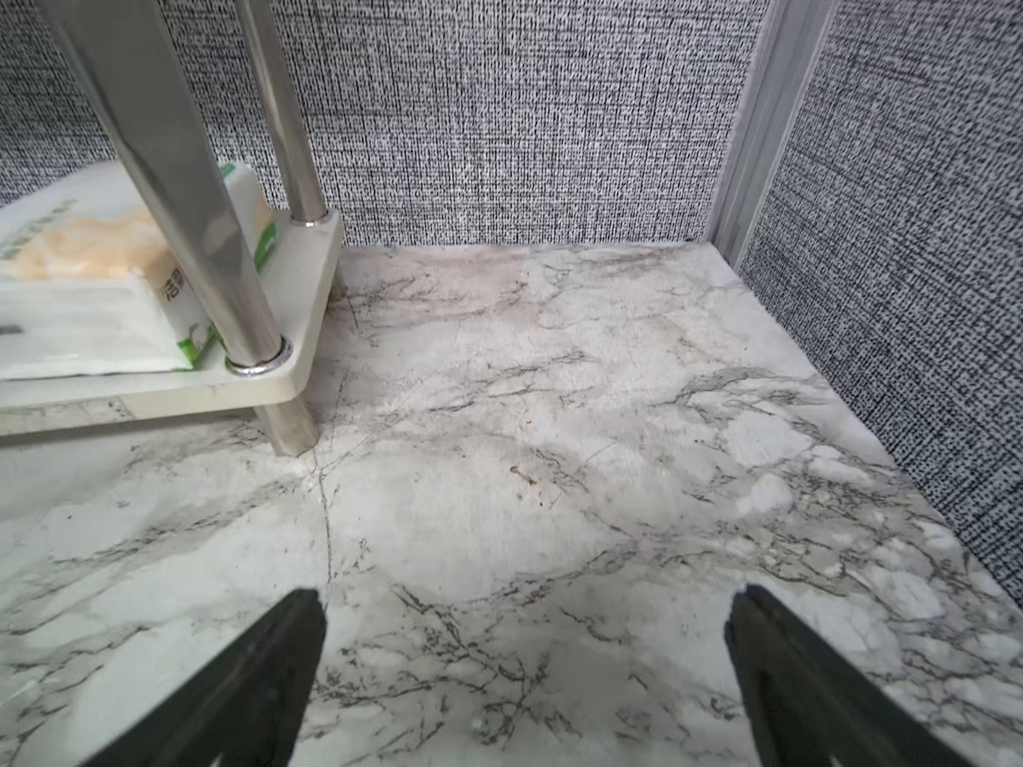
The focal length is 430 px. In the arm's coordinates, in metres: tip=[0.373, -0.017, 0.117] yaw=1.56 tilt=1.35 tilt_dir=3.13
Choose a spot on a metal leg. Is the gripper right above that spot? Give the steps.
Metal leg: at (194, 199)
Going straight down, the gripper lands at: (521, 750)
Gap right in the picture ~ -0.134 m
Gap up in the picture ~ 0.128 m
Picture right, in the arm's axes = (cos(yaw), sin(yaw)) = (cos(1.56), sin(1.56)) = (0.011, 1.000)
Picture up, in the arm's axes = (-sin(yaw), cos(yaw)) = (-1.000, 0.011)
Move = gap right * picture right + gap up * picture up = -0.134 * (0.011, 1.000) + 0.128 * (-1.000, 0.011) = (-0.129, -0.133) m
Target = tip + move = (0.373, -0.017) + (-0.129, -0.133) = (0.244, -0.150) m
Distance to move = sqrt((-0.129)**2 + (-0.133)**2) = 0.185 m
Lined up (within 0.02 m)? 0.185 >= 0.02, so no
